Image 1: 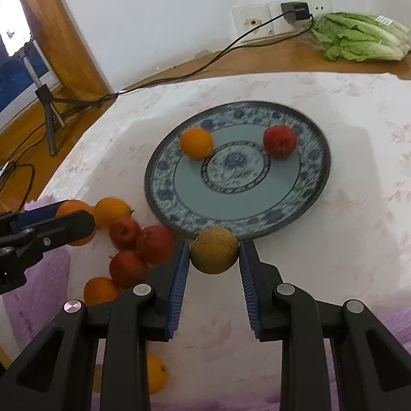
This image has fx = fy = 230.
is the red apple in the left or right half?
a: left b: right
b: right
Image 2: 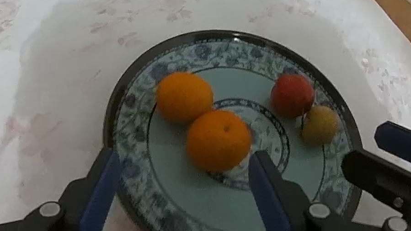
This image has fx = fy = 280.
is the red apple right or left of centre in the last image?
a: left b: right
b: right
